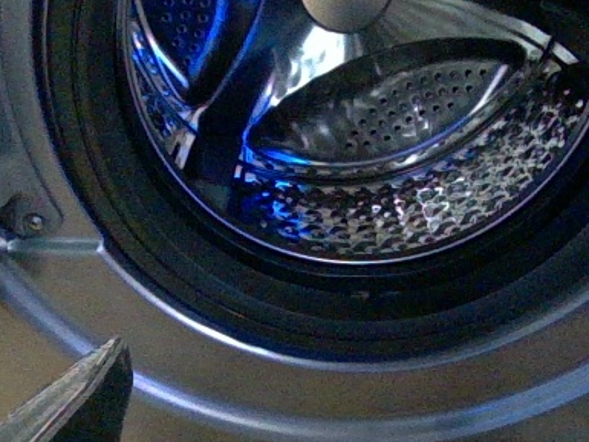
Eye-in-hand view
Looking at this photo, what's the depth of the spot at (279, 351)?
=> 441mm
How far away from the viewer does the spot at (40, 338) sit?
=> 415mm
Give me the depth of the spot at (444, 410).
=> 467mm
